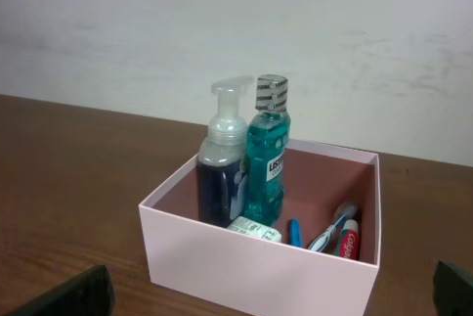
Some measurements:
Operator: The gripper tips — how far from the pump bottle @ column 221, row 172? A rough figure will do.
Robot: Roughly 0.24m.
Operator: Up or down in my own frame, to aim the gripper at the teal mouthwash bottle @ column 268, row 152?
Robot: The gripper should go down.
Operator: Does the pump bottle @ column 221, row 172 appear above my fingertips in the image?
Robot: Yes.
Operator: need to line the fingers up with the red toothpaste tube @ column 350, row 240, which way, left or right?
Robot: Easy: right.
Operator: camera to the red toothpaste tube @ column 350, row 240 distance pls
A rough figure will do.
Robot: I'd estimate 0.35m.
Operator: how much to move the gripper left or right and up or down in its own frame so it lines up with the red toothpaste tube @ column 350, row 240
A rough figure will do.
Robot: Shift 0.09m to the right and 0.15m down.
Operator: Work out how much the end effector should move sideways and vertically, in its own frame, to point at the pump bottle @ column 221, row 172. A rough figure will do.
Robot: Move 0.05m to the left and 0.07m down.
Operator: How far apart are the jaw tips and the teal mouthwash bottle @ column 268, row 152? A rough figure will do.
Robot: About 0.24m.
